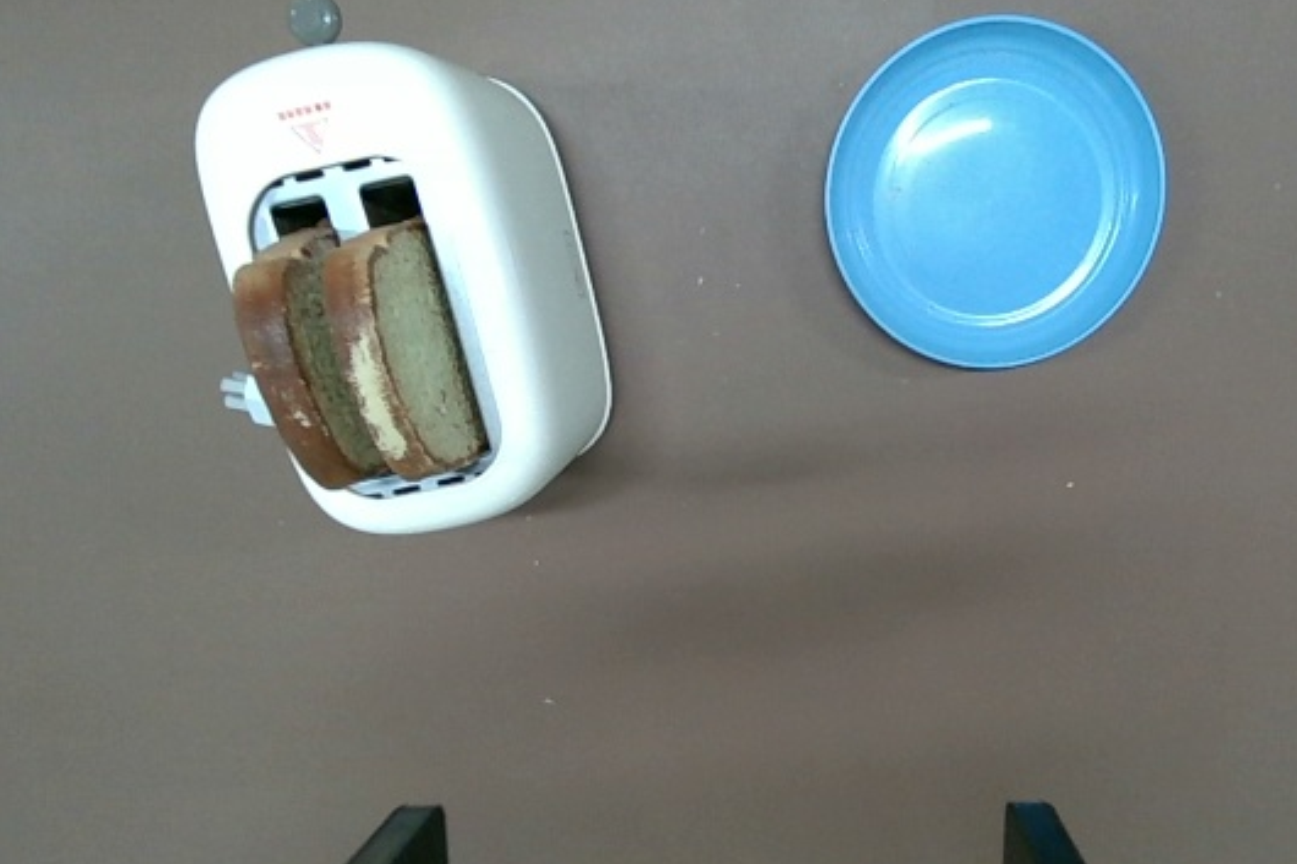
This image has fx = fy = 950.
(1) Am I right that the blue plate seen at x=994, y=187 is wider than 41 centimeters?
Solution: no
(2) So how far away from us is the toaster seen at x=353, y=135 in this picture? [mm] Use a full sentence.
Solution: The estimated depth of the toaster seen at x=353, y=135 from the camera is 408 millimeters.
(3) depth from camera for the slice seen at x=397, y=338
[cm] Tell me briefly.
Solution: The depth of the slice seen at x=397, y=338 is 38.0 centimeters.
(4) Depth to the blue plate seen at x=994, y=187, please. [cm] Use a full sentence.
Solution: The distance from the camera to the blue plate seen at x=994, y=187 is 56.2 centimeters.
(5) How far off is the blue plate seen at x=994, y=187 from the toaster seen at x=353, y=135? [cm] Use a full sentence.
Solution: The vector from the toaster seen at x=353, y=135 to the blue plate seen at x=994, y=187 has a length of 34.7 centimeters.
